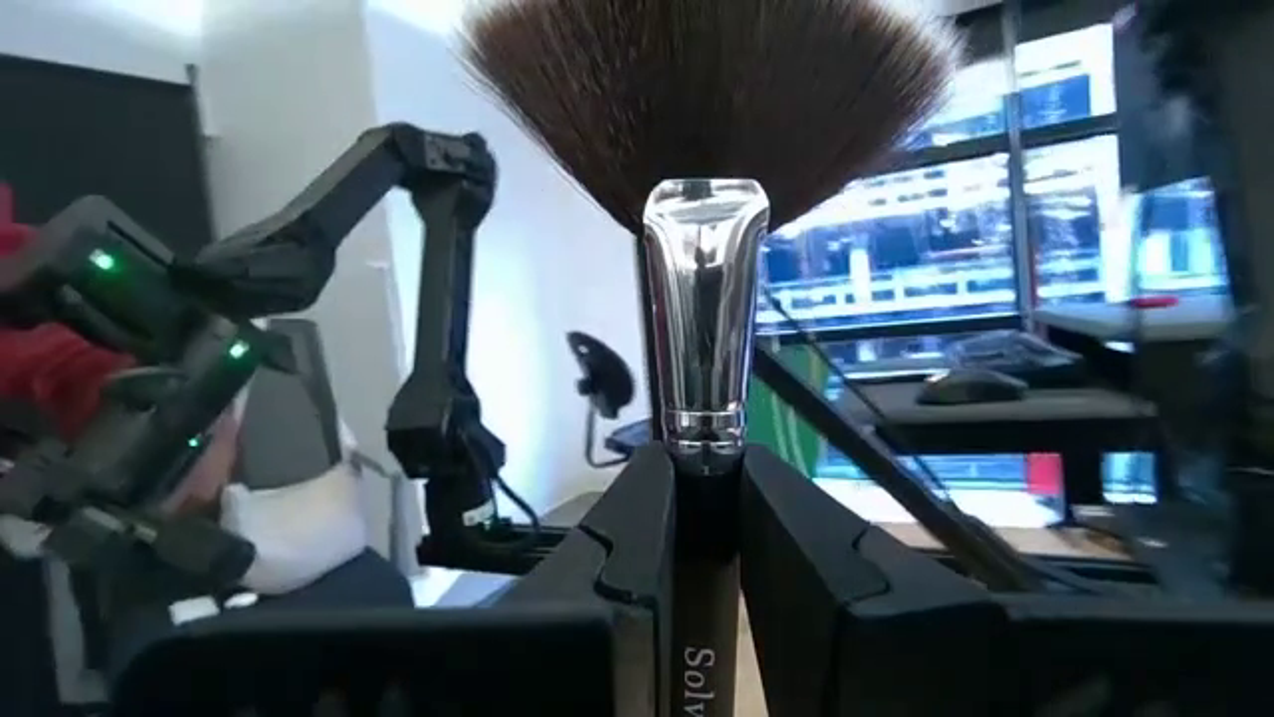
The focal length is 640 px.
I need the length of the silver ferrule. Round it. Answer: about 0.04 m
